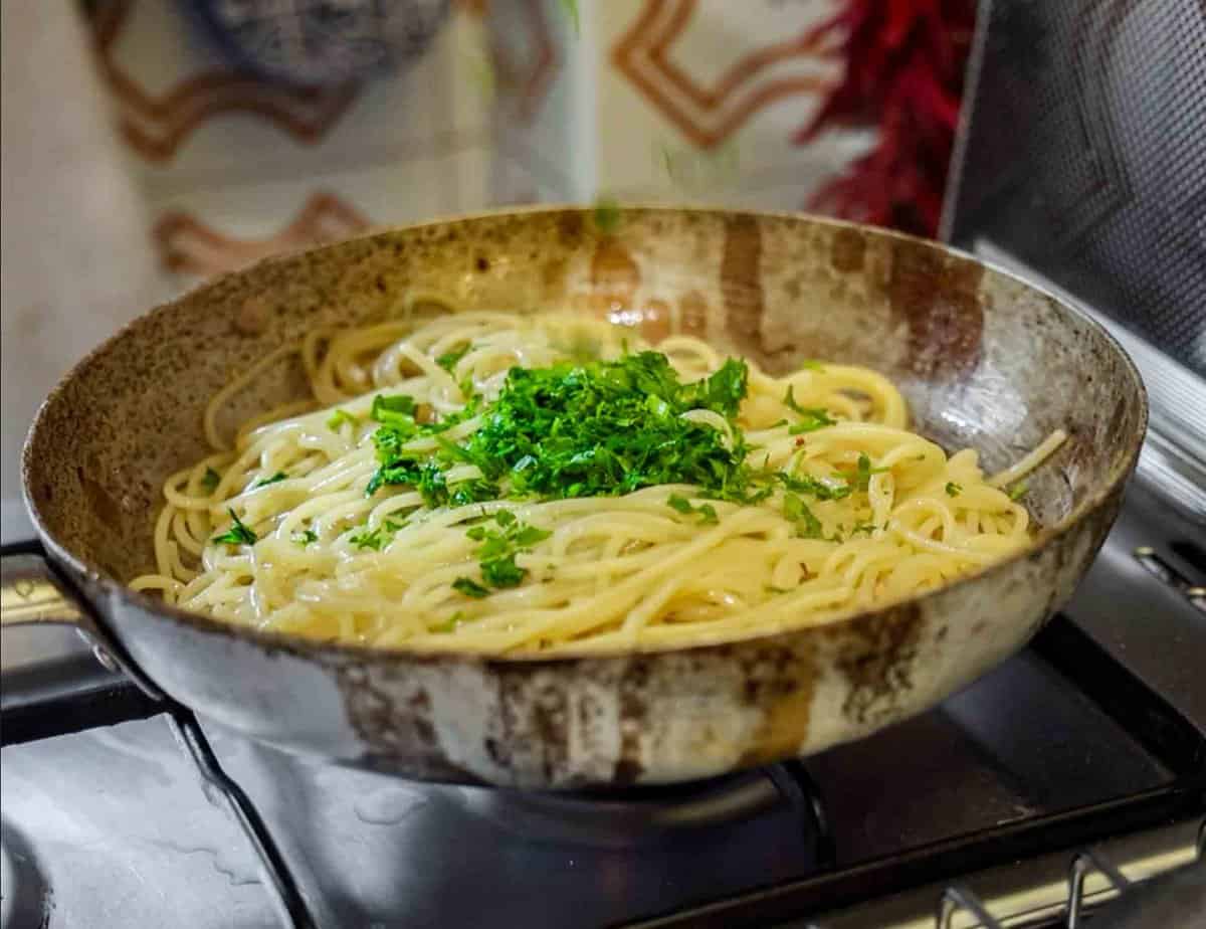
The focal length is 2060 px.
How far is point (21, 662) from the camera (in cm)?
63.2
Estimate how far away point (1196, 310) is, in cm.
63.1
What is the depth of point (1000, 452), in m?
0.641
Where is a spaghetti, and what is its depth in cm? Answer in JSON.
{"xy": [557, 515], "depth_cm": 58.1}
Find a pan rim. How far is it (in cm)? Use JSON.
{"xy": [553, 659], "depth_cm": 46.6}
